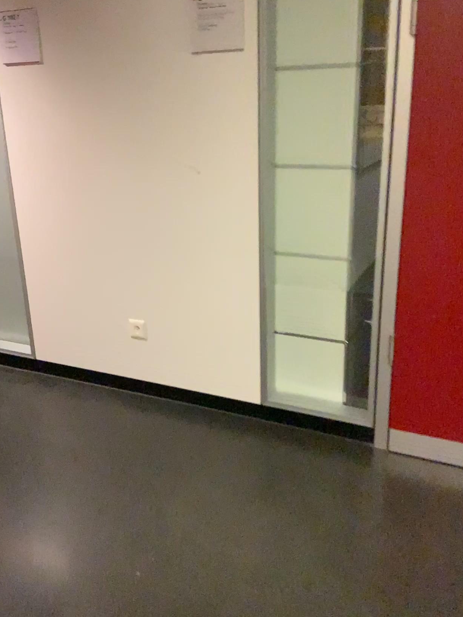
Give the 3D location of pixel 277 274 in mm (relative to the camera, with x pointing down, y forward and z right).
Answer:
(-140, 2458, 186)

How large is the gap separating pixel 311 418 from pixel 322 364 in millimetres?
226

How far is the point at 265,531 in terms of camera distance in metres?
1.97

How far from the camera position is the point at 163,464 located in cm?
233

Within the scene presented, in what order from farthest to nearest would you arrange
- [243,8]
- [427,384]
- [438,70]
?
[427,384] → [243,8] → [438,70]

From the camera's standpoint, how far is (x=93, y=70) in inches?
94.2

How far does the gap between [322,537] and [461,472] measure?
65 centimetres

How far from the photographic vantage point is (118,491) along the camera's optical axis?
2.17 m

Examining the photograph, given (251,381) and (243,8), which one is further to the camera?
(251,381)

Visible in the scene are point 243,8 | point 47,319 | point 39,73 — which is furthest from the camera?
point 47,319

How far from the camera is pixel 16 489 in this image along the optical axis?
86.7 inches

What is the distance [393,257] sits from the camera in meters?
2.13

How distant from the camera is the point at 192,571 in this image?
1817mm

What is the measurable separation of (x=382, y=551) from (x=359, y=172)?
1.28 meters

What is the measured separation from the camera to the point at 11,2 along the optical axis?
245 centimetres

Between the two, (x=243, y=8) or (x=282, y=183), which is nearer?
(x=243, y=8)

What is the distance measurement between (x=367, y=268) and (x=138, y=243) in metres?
0.97

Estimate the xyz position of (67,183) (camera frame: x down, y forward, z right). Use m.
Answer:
(-0.55, 2.63, -0.73)

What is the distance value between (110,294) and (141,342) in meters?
0.26

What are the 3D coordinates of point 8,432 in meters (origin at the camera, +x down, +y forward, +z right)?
(0.53, 2.56, -0.95)

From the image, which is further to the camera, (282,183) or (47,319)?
(47,319)

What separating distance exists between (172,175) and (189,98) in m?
0.31

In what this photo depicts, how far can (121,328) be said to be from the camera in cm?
277
